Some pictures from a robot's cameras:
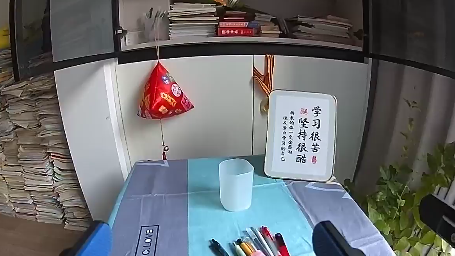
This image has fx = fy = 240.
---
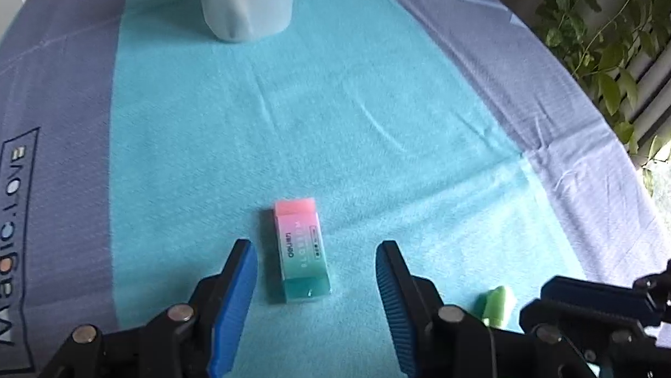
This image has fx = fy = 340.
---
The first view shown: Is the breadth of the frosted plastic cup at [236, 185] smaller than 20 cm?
yes
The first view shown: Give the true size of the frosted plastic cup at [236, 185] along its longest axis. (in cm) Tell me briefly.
Probably 12.0 cm.
